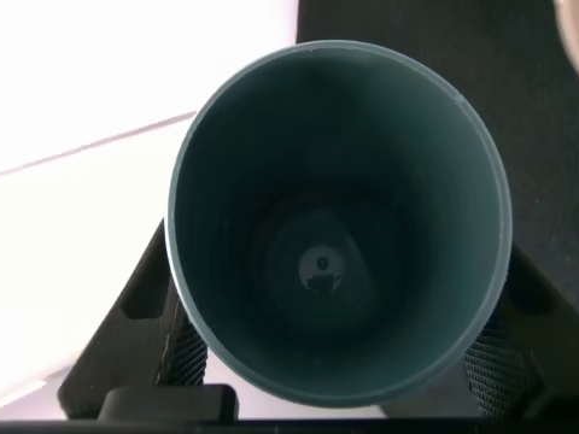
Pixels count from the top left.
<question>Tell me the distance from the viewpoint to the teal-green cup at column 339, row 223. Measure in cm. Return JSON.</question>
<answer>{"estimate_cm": 14.5}</answer>
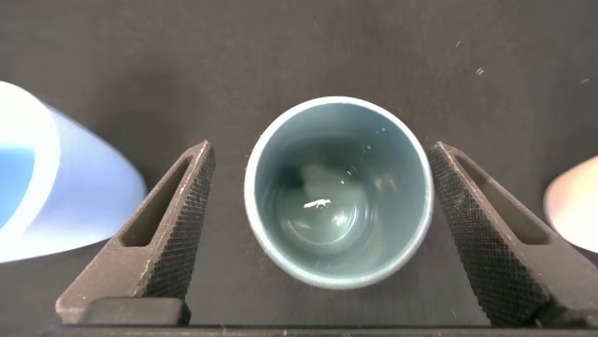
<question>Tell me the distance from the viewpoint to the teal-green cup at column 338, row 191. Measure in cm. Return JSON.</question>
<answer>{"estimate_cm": 19.1}</answer>
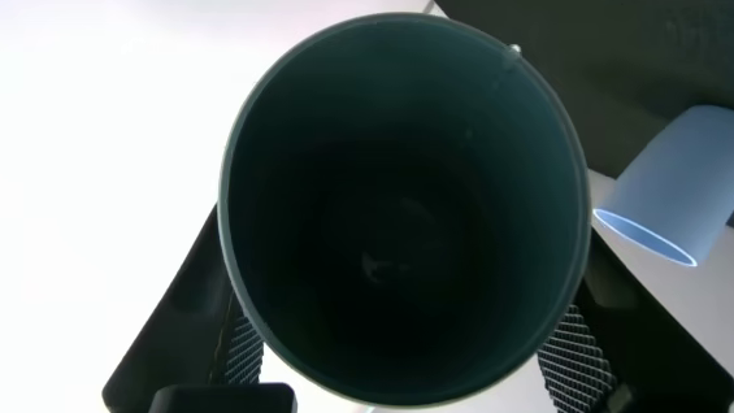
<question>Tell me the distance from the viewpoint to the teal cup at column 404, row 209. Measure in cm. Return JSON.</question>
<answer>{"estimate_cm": 14.5}</answer>
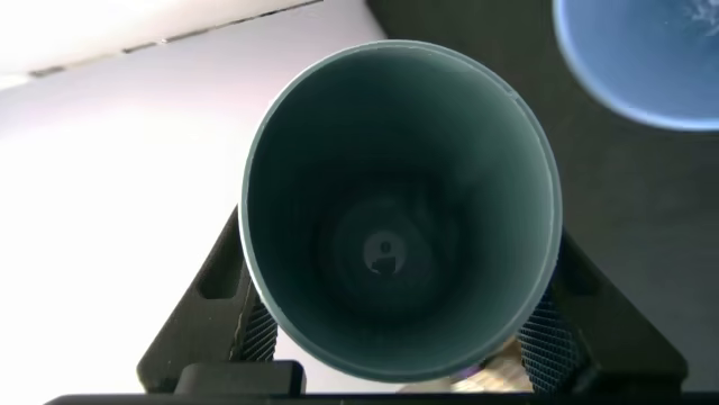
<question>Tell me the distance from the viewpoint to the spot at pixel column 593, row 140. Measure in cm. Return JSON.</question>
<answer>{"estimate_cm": 23.7}</answer>
